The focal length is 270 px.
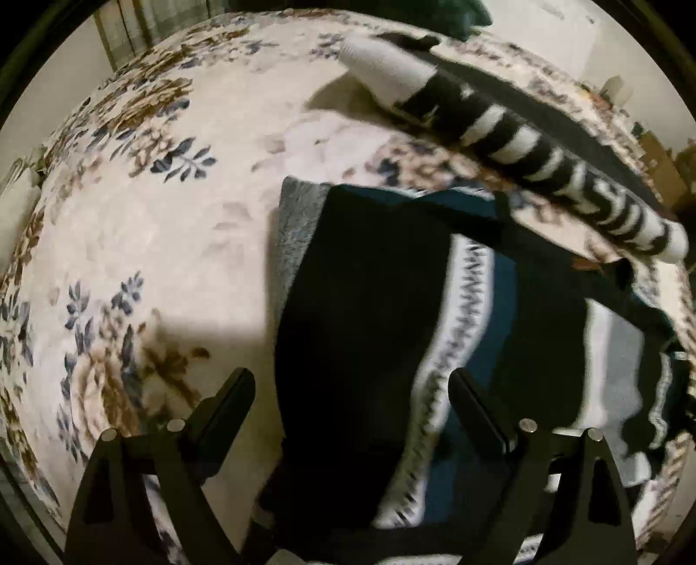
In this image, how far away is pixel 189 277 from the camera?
0.166 m

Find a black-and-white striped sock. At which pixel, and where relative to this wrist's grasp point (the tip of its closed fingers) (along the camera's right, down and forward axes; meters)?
[522,148], offset (0.153, -0.166, 0.046)

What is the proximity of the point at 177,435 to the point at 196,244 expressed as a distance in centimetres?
14.9

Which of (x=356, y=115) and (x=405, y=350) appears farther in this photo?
(x=356, y=115)

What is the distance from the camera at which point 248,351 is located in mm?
154

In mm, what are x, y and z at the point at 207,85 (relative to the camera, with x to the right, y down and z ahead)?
(-201, -297, 252)

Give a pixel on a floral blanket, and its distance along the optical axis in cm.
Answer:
(165, 209), 18.4 cm

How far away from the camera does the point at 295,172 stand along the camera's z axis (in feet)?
0.648

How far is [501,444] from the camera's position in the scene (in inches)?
2.57

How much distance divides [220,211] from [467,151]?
224mm

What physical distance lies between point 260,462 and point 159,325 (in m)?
0.113

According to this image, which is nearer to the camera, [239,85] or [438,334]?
[438,334]

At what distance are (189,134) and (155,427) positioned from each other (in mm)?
280

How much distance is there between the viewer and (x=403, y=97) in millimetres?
185

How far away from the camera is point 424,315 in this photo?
0.137m

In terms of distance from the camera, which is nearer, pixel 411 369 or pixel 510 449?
pixel 510 449

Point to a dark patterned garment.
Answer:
(370, 313)

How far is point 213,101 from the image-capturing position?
0.237 metres

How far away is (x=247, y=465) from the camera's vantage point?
5.17 inches

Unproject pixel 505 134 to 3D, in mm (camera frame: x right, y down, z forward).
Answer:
(135, -141, 175)
